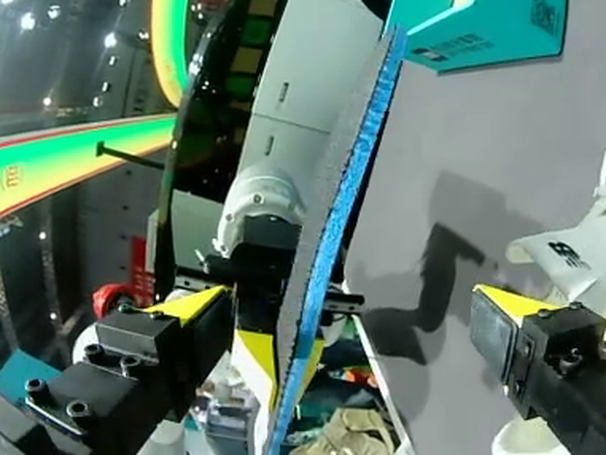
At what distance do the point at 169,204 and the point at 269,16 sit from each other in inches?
68.80

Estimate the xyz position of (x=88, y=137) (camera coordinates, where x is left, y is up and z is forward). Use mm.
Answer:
(3811, 1355, 4888)

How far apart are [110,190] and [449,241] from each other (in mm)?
5899

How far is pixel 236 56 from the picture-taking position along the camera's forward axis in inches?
92.48

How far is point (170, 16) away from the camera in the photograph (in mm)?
4254

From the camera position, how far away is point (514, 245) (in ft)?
0.459

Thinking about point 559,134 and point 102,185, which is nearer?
point 559,134

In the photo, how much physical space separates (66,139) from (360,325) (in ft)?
19.880

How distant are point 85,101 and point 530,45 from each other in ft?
20.658

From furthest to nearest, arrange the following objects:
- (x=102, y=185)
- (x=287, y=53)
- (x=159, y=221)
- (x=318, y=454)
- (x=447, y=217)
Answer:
(x=102, y=185)
(x=159, y=221)
(x=287, y=53)
(x=318, y=454)
(x=447, y=217)

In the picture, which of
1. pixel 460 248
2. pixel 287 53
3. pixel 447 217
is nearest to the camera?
pixel 460 248

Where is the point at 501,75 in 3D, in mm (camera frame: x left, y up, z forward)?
(-289, 216, 394)

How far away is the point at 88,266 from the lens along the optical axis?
563.3cm

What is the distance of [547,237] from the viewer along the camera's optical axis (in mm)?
131

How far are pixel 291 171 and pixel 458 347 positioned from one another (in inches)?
91.53

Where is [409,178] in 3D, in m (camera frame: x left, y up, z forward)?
(-0.227, 0.102, 0.692)

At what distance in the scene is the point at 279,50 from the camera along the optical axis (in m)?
2.300

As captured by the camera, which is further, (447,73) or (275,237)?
(447,73)

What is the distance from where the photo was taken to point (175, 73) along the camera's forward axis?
15.078 ft

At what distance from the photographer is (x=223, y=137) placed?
8.488ft

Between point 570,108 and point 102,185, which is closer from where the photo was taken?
point 570,108

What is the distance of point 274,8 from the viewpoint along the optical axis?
2.205m

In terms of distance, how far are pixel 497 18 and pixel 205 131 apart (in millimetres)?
2561
